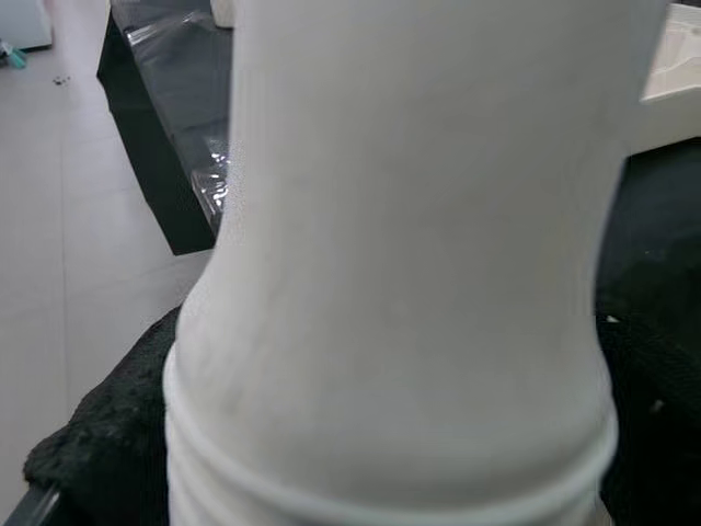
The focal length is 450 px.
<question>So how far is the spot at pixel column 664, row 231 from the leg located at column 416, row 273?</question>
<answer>200 mm</answer>
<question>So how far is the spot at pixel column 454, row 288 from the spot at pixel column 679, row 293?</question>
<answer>173 mm</answer>
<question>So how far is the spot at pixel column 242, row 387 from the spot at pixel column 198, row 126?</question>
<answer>293 mm</answer>
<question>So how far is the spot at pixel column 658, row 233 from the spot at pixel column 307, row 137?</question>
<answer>202 mm</answer>
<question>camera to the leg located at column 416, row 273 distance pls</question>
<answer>55 mm</answer>
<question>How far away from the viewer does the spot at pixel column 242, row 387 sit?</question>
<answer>60 mm</answer>
